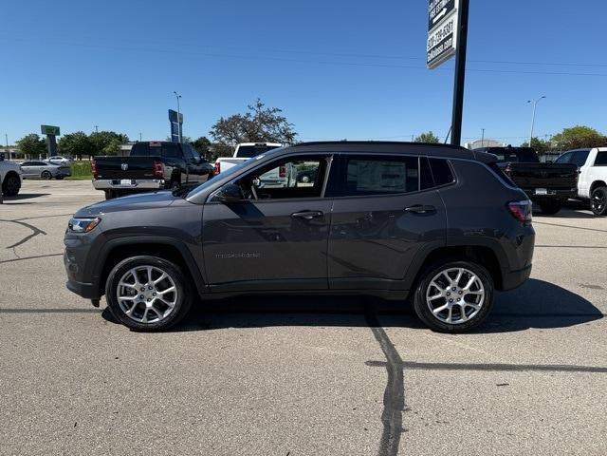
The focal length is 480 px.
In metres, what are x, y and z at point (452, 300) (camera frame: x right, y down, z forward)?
(1.37, 0.67, 4.43)

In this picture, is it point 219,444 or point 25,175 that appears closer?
point 219,444

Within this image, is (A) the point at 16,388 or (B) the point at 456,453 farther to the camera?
(A) the point at 16,388

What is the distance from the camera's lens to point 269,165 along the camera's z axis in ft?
14.5

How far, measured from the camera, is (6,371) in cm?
360

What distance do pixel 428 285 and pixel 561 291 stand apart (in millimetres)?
2477

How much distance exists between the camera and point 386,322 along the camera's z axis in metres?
4.75

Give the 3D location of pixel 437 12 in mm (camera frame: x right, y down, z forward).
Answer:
(3882, -6215, 13938)

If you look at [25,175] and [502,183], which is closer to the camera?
[502,183]

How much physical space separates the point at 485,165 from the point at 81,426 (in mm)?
3852

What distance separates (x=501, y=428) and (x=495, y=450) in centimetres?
24

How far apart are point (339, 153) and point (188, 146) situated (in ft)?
46.3

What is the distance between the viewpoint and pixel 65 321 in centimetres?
468

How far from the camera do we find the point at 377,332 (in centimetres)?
448

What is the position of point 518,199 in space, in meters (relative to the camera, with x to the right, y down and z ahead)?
(2.00, -0.27, 4.48)

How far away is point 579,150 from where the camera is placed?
1533 centimetres

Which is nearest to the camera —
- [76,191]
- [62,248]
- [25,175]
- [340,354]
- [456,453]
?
[456,453]

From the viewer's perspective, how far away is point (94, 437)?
9.23 ft

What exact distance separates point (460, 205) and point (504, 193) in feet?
1.52

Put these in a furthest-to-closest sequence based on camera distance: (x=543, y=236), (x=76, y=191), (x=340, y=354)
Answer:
(x=76, y=191) → (x=543, y=236) → (x=340, y=354)

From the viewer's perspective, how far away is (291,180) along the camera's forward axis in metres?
5.52

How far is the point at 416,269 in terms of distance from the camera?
14.3 ft

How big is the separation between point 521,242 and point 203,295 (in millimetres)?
2960
